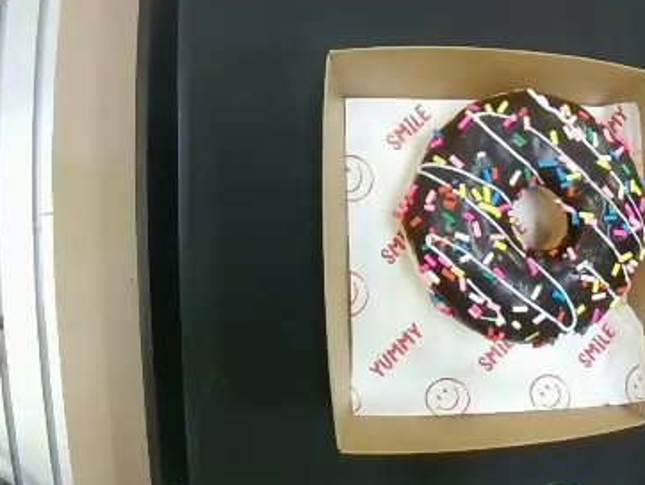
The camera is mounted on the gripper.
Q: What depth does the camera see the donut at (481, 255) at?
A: ~221mm.
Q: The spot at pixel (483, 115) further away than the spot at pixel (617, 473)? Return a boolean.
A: False
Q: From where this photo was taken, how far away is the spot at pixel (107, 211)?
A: ~250mm.
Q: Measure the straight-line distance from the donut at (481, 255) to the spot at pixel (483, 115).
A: ~50mm.
